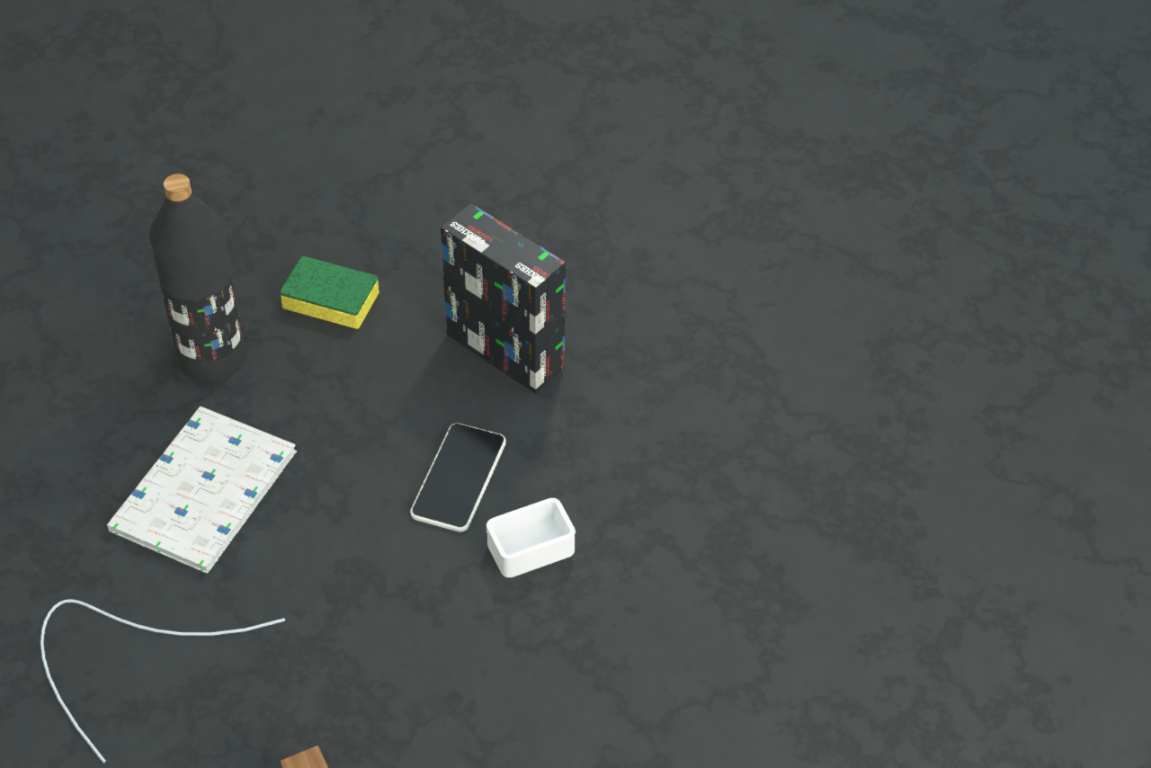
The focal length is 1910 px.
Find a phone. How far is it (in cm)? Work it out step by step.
Position in the image: (458, 477)
Opposite edges: (432, 465), (485, 489)
Size in the image = √((485 − 432)² + (489 − 465)²) = 58 px
Actual size ≈ 7.3 cm
Distance from the camera = focal length × actual size ÷ size in the image = 1910 × 7.3 ÷ 58 = 240.4 cm
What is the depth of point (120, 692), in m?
2.148
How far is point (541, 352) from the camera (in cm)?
238.6
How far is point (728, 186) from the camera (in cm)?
268.5
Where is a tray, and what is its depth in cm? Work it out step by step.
Position in the image: (530, 537)
Opposite edges: (520, 508), (541, 565)
Size in the image = √((541 − 520)² + (565 − 508)²) = 61 px
Actual size ≈ 7.5 cm
Distance from the camera = focal length × actual size ÷ size in the image = 1910 × 7.5 ÷ 61 = 234.8 cm
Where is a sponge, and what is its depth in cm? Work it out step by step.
Position in the image: (329, 291)
Opposite edges: (287, 280), (371, 303)
Size in the image = √((371 − 287)² + (303 − 280)²) = 87 px
Actual size ≈ 11.9 cm
Distance from the camera = focal length × actual size ÷ size in the image = 1910 × 11.9 ÷ 87 = 261.3 cm
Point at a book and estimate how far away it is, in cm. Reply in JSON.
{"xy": [202, 489], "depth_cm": 231.5}
